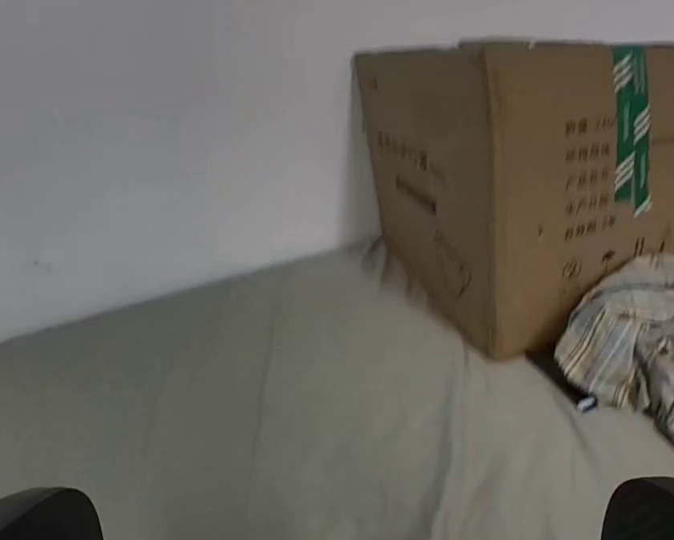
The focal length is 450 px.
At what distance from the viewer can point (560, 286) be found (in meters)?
0.674

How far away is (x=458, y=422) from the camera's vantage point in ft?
2.016

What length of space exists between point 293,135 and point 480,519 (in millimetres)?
922

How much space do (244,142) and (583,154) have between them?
0.770 m

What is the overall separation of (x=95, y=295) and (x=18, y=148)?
0.436 metres

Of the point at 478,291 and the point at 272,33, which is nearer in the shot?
the point at 478,291

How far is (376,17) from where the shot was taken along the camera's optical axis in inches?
39.47

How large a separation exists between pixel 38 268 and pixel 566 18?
64.89 inches

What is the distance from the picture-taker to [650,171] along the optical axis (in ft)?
2.043

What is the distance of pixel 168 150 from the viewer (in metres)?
1.026

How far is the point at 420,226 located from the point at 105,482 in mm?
743

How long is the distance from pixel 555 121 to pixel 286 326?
631mm

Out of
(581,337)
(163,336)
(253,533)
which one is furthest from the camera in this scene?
(163,336)

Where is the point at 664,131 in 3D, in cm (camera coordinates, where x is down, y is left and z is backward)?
(-22.8, -53.6, -59.7)

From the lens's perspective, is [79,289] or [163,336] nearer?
[163,336]

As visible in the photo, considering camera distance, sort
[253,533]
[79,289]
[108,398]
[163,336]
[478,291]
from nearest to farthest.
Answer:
[253,533] < [478,291] < [108,398] < [163,336] < [79,289]

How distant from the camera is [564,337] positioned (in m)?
0.644

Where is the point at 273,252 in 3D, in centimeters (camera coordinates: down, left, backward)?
(-4.6, 17.0, -119.8)

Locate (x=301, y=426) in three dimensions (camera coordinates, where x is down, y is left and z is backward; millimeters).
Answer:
(237, 56, -663)

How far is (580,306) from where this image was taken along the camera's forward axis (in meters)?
0.664

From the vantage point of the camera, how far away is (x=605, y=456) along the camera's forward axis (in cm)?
49.9

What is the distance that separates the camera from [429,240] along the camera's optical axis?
34.68 inches
